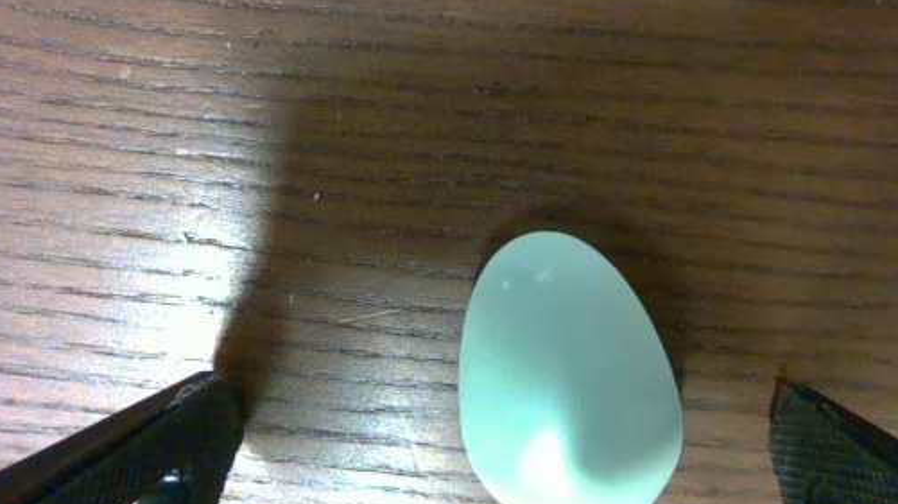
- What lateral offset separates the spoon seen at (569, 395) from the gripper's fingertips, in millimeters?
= right: 11
